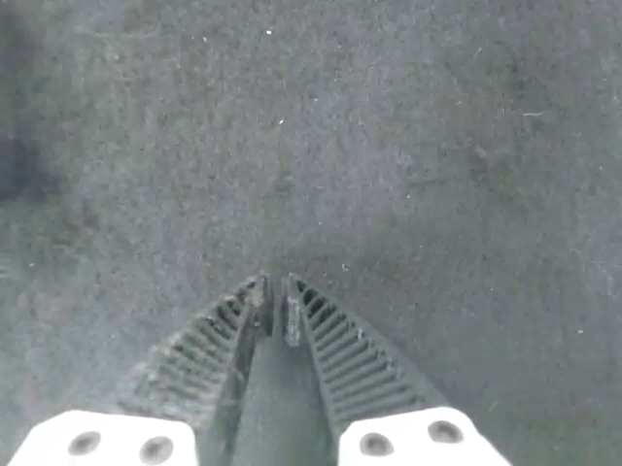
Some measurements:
Q: Has the spot at pixel [123, 449] got more than 17 centimeters of space between it and the camera?
(A) No
(B) Yes
A: (A) No
Q: Nearer to camera: the spot at pixel [343, 369], or the spot at pixel [535, 176]?
(A) the spot at pixel [343, 369]
(B) the spot at pixel [535, 176]
A: (A) the spot at pixel [343, 369]
Q: What's the z-distance of the spot at pixel [190, 69] from the camera?
(A) 7.2 centimeters
(B) 3.4 centimeters
(C) 32.3 centimeters
(D) 15.3 centimeters
A: (D) 15.3 centimeters
Q: Depth of the spot at pixel [462, 340] from the viewer?
(A) 7.8 centimeters
(B) 14.1 centimeters
A: (B) 14.1 centimeters
Q: How much distance separates the camera from the spot at pixel [138, 255]?
(A) 14.9 centimeters
(B) 7.9 centimeters
A: (A) 14.9 centimeters
Q: Distance of the spot at pixel [457, 308] from the lens?
(A) 7.0 centimeters
(B) 4.9 centimeters
(C) 10.0 centimeters
(D) 14.3 centimeters
A: (D) 14.3 centimeters
